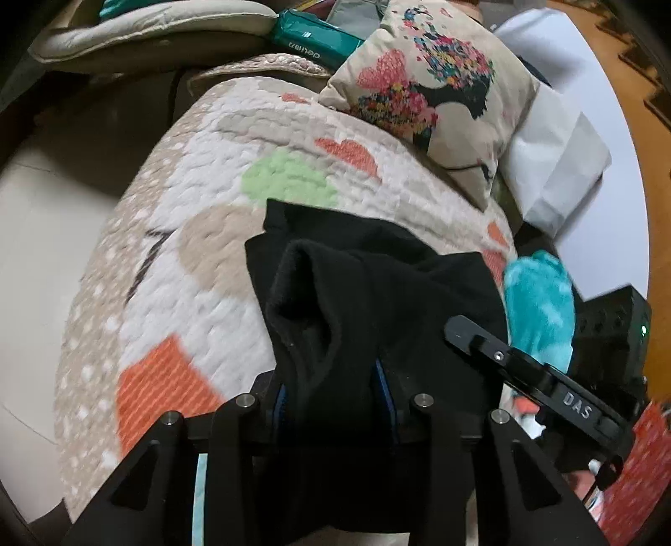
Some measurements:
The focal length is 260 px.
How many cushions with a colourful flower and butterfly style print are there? Just one
Say whether the teal cloth located at (537, 311) is located less than 50cm from the camera that shot this. True or false? True
How far back from the lens is the printed cushion located at (436, 92)? Give it in centimetres. Leave out the unit. 29.9
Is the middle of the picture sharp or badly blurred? Fairly sharp
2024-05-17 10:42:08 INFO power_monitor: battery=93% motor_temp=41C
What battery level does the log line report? The log line reports a battery level of 93%.
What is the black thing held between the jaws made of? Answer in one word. Fabric
